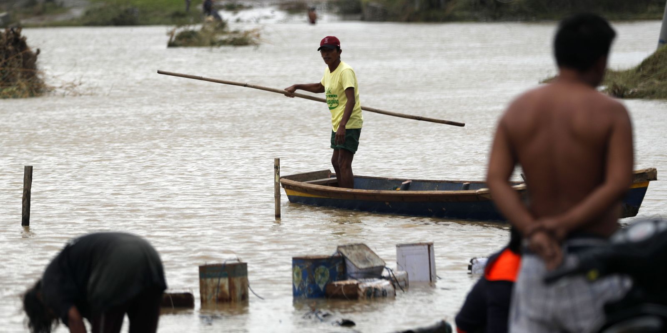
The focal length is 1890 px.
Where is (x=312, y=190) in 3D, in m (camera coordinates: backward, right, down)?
(-19.39, -0.22, 0.24)

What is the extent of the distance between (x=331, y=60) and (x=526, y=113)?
11.6 m

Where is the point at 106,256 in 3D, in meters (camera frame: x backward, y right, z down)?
(-7.98, -0.96, 0.38)

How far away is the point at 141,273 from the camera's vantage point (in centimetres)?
802

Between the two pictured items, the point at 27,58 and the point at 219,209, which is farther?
the point at 27,58

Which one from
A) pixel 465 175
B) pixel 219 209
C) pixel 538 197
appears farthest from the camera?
pixel 465 175

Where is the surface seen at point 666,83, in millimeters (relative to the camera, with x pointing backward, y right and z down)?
(-39937, 7053, -1769)

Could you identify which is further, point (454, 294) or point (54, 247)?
point (54, 247)

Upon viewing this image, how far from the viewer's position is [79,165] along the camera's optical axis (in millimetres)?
26312

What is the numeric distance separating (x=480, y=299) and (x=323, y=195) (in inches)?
434

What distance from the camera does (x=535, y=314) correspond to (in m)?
6.18

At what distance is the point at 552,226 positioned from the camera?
6.07m

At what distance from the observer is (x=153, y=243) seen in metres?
16.3

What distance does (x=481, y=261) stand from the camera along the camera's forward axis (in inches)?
520

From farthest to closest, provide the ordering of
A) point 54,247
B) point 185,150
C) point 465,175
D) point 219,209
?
point 185,150 → point 465,175 → point 219,209 → point 54,247

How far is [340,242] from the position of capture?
53.6 ft

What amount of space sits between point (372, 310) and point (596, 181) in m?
5.69

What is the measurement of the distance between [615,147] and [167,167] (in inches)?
782

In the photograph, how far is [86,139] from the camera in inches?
1280

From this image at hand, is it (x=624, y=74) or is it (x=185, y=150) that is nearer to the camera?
(x=185, y=150)

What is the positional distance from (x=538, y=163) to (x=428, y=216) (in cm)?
1182

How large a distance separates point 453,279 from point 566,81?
23.0 feet

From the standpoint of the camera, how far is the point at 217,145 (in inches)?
1182
